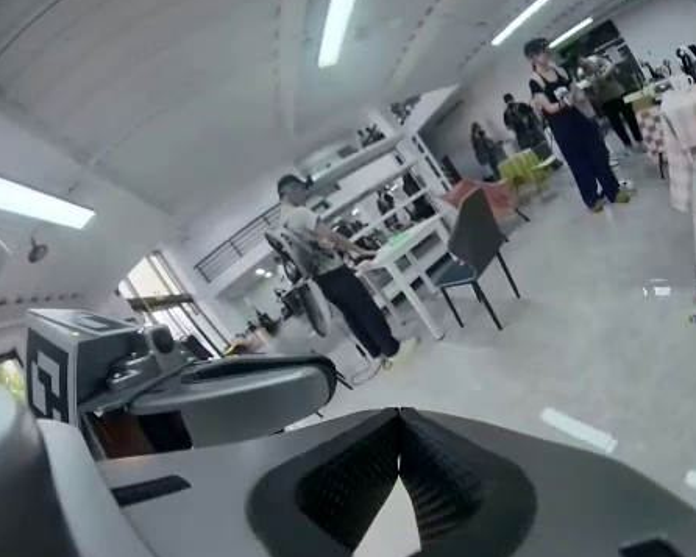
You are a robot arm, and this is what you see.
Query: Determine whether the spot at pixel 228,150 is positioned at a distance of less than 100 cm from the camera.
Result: No
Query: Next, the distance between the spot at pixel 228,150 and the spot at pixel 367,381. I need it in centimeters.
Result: 304.6 cm
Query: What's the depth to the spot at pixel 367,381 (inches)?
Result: 70.7 in
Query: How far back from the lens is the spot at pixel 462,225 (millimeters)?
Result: 1023 mm
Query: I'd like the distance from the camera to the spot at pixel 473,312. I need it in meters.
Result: 1.553 m
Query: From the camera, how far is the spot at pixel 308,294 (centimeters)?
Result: 176.5 cm
